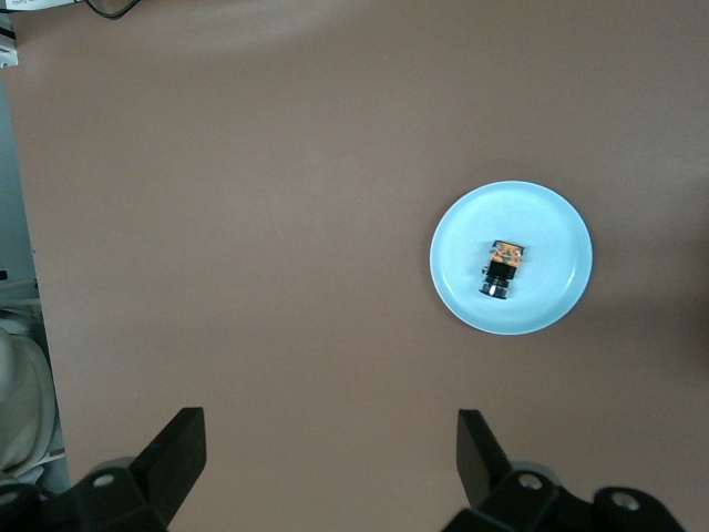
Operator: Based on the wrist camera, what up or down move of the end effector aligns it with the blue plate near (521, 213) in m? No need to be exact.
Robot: 0.10 m up
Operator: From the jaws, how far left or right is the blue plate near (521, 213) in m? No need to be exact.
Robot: 0.21 m right
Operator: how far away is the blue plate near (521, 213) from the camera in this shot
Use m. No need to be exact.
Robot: roughly 0.52 m
